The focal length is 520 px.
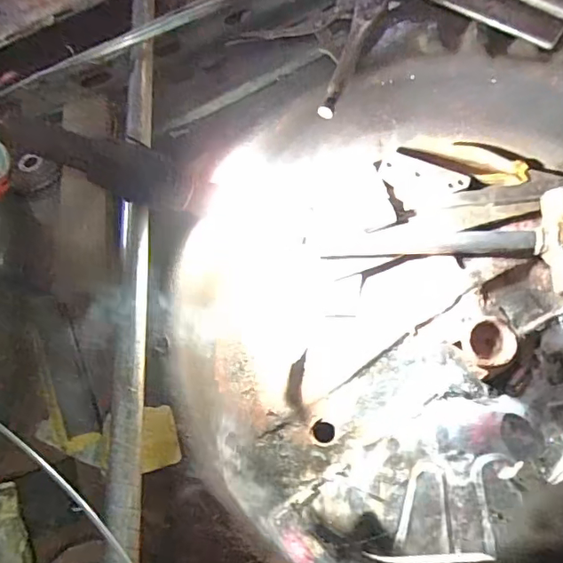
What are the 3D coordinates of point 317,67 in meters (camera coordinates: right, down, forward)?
(0.044, -0.264, 0.644)

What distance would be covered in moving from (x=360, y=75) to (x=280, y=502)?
1.630ft

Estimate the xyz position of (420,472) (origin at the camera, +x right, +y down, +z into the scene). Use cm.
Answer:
(14.8, 20.4, 55.4)

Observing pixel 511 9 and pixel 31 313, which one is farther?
pixel 511 9

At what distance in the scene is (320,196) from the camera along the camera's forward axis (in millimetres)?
684

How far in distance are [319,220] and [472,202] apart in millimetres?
202

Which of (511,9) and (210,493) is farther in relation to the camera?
(511,9)

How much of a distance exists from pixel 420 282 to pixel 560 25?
0.348m

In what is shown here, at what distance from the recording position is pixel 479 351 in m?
0.540

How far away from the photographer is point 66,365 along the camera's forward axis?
46.0cm

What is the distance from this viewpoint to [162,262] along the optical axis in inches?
20.96

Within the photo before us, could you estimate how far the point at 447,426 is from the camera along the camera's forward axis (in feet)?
1.859

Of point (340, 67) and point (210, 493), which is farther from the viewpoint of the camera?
point (340, 67)

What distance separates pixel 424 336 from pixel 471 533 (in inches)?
8.16

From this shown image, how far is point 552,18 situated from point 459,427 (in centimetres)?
49.6

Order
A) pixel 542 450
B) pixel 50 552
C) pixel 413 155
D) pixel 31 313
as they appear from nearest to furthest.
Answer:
pixel 50 552 < pixel 31 313 < pixel 542 450 < pixel 413 155

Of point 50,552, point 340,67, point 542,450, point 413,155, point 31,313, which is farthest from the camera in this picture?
point 413,155

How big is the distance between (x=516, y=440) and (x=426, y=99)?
0.430 meters

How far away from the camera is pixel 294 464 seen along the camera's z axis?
57.8cm

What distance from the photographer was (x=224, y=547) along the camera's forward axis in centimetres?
41.5

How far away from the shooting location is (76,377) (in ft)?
1.501

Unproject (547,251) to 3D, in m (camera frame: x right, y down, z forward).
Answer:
(0.320, -0.036, 0.626)

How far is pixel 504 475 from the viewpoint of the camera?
54.9cm
